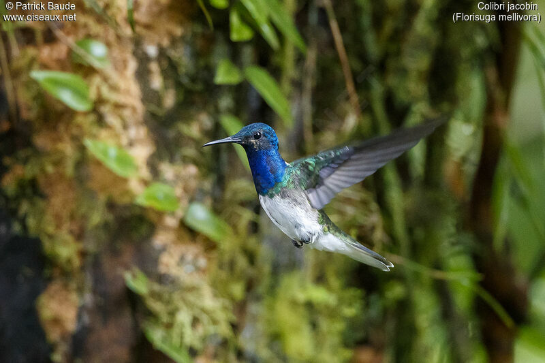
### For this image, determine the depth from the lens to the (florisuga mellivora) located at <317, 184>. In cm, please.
Approximately 34.9 cm.

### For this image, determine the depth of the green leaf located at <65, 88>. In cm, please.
Approximately 46.6 cm.

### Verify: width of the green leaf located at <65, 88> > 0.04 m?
No.

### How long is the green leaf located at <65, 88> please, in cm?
Approximately 4.6 cm.

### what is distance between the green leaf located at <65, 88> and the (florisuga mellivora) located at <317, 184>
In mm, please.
Approximately 209 mm.

